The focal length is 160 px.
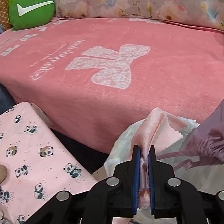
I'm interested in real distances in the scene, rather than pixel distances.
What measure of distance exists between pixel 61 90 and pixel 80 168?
220 millimetres

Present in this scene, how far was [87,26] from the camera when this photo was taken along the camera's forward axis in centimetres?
76.9

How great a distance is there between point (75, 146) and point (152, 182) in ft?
1.737

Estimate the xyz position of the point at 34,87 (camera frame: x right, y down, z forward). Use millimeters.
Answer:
(-246, -73, 465)

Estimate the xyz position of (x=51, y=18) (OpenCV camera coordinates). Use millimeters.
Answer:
(-470, -654, 981)

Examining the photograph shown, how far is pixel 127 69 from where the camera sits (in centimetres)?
45.3

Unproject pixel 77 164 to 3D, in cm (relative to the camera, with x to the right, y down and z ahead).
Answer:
(-7.1, 10.2, 30.7)

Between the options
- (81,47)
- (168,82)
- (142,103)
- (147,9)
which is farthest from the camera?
(147,9)

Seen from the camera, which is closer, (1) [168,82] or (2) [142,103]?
(2) [142,103]

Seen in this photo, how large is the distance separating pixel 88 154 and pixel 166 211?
519 millimetres

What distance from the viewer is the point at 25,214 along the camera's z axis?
0.757 ft

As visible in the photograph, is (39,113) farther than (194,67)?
Yes

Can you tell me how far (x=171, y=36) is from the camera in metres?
0.622

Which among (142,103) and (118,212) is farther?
(142,103)

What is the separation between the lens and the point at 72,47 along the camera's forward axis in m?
0.594

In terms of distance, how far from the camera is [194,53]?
0.511 metres

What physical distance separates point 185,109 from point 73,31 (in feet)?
2.198

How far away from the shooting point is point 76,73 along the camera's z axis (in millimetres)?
443

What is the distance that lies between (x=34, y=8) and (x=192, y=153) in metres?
1.209

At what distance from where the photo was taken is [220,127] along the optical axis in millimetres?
136

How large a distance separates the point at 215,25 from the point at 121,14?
547 millimetres

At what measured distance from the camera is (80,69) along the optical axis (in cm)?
45.7

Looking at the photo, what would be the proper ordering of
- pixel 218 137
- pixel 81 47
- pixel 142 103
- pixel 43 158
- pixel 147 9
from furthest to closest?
pixel 147 9
pixel 81 47
pixel 142 103
pixel 43 158
pixel 218 137
